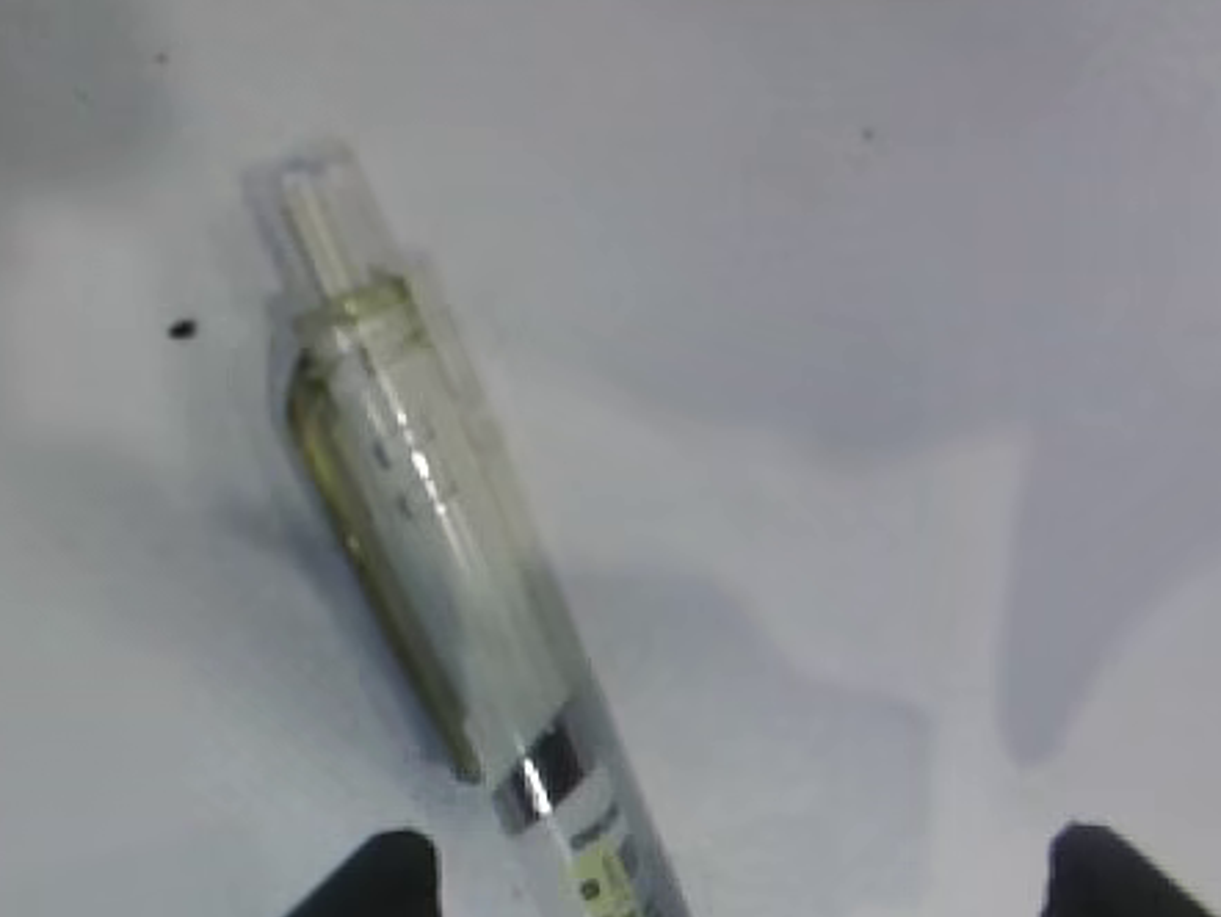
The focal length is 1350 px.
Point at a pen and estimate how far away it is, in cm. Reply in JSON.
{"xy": [390, 418], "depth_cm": 11.7}
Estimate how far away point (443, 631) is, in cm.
12.5
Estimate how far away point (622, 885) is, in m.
0.134
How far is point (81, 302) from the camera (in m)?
0.123
